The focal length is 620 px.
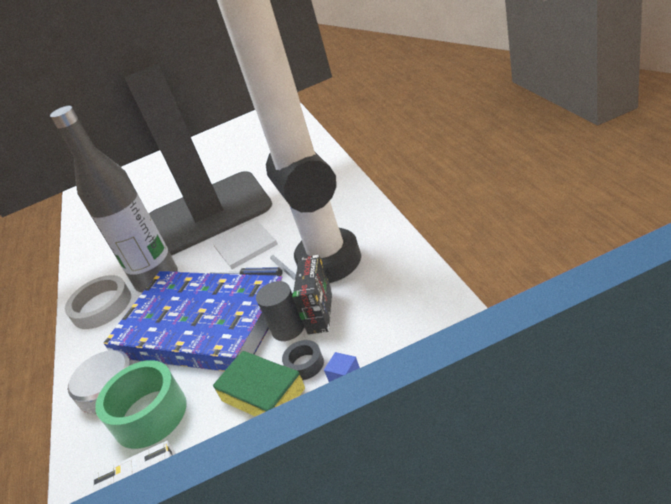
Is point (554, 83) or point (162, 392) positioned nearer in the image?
point (162, 392)

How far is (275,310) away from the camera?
0.78 m

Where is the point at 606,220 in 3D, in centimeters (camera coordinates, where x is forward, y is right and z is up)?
(196.2, 86.2, 10.0)

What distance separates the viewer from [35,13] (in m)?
0.87

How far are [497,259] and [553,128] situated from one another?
0.81m

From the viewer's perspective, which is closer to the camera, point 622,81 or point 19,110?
point 19,110

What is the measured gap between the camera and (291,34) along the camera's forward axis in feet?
3.36

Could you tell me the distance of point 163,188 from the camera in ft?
4.12

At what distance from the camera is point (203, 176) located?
1058mm

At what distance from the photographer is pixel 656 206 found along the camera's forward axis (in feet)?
6.41

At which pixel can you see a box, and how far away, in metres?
(313, 295), 0.767 metres

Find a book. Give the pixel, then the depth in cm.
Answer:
(193, 320), 84.8 cm

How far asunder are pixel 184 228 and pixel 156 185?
23.4 cm

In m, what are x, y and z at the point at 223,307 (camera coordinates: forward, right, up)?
(0.852, -0.155, -0.077)

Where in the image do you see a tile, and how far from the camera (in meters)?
(244, 244), 1.003 meters

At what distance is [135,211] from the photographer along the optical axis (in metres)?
0.91

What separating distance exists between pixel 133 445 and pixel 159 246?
333mm

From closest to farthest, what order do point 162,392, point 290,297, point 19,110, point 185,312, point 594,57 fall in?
point 162,392
point 290,297
point 185,312
point 19,110
point 594,57

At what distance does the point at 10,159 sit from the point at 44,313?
5.251 feet

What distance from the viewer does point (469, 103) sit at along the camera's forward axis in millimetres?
2815
